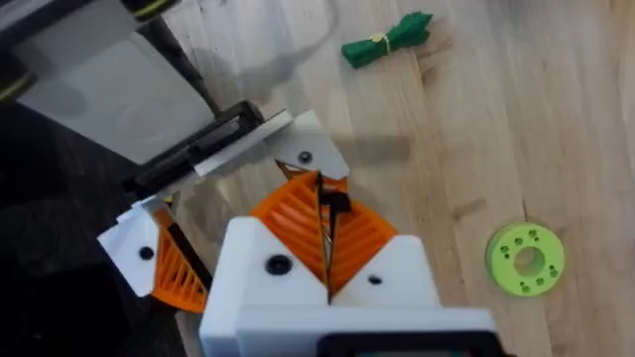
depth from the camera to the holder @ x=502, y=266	42.8 centimetres
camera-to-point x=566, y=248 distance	44.8 centimetres
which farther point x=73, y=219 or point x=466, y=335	point x=73, y=219
